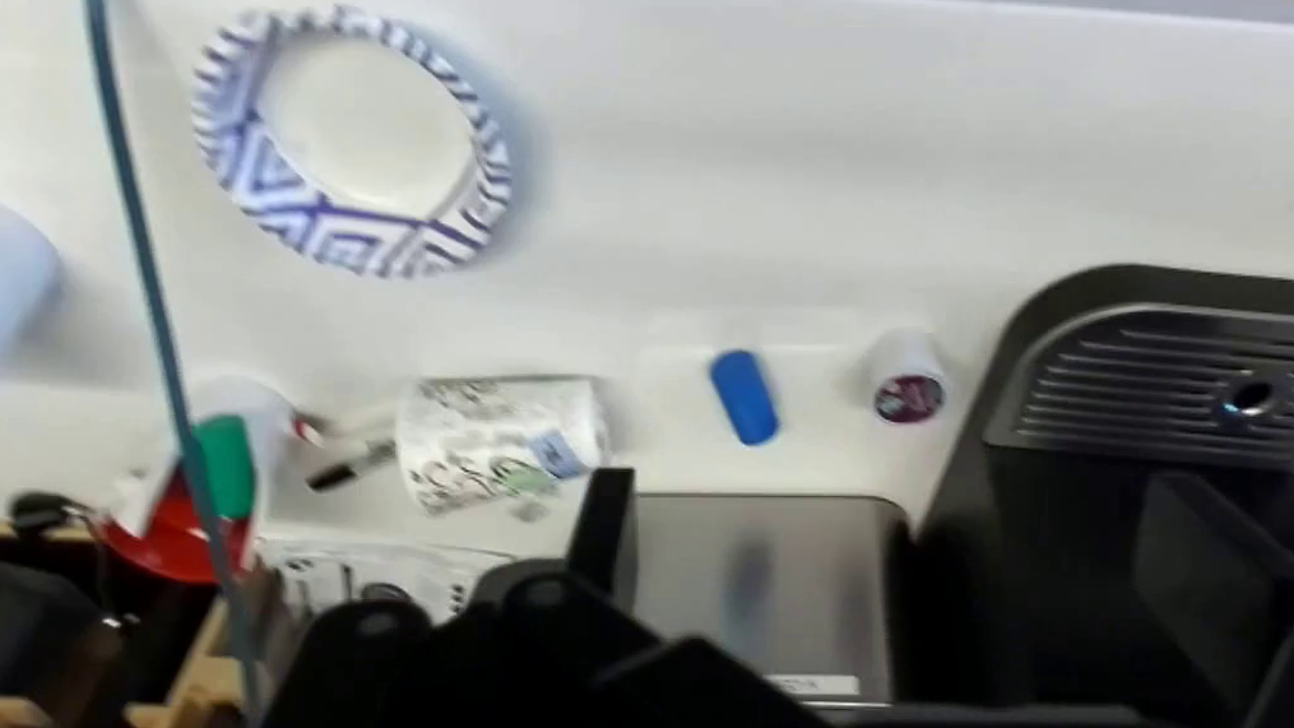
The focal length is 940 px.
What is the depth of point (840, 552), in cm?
64.8
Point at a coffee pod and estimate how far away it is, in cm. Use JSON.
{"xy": [907, 376], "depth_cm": 53.1}
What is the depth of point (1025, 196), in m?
0.494
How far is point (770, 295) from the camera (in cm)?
55.1
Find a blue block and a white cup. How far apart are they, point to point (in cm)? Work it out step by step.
Blue block: at (745, 398), depth: about 57.4 cm
White cup: at (501, 441), depth: about 56.0 cm
Gap across the image: about 14.9 cm
Depth gap = 57.4 - 56.0 = 1.4 cm
Straight-line distance = sqrt(gap across the image^2 + depth gap^2) = sqrt(14.9^2 + 1.4^2) = 15.0 cm
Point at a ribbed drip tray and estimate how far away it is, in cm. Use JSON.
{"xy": [1146, 379], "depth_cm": 52.9}
